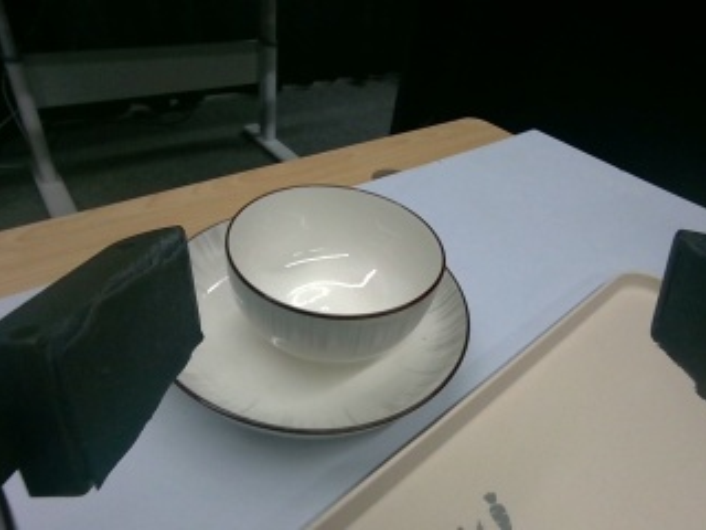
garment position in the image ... No garment in view
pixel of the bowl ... (334,266)
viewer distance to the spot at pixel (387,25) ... 249.9cm
